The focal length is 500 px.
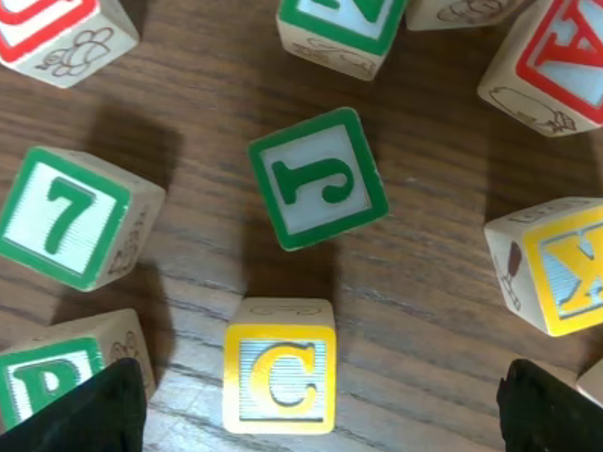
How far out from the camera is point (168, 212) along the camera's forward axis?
15.8cm

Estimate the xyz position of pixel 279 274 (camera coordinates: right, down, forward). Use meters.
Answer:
(-0.007, 0.015, 0.159)

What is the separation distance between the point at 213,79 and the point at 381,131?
0.055m

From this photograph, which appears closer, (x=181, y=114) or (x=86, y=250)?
(x=86, y=250)

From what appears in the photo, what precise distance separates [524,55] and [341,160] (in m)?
0.054

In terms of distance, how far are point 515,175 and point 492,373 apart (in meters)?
0.065

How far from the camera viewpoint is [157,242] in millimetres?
159

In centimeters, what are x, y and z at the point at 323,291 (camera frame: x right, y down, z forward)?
(0.7, 2.1, 15.9)

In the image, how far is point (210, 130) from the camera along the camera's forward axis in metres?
0.156

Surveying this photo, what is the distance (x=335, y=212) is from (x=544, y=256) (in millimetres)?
55

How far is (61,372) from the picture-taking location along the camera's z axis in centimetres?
13.3

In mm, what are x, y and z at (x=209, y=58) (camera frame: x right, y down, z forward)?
(-29, -52, 154)

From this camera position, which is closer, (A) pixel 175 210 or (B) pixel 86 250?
(B) pixel 86 250

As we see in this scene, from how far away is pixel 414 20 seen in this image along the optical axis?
0.465ft

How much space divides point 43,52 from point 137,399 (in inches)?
3.57

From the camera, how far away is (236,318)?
13.3 cm

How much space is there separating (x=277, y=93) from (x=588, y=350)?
0.130 meters

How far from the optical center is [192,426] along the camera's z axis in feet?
0.538

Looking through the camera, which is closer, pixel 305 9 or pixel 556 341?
pixel 305 9

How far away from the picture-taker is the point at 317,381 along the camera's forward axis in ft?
0.420

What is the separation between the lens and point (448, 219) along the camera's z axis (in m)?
0.156
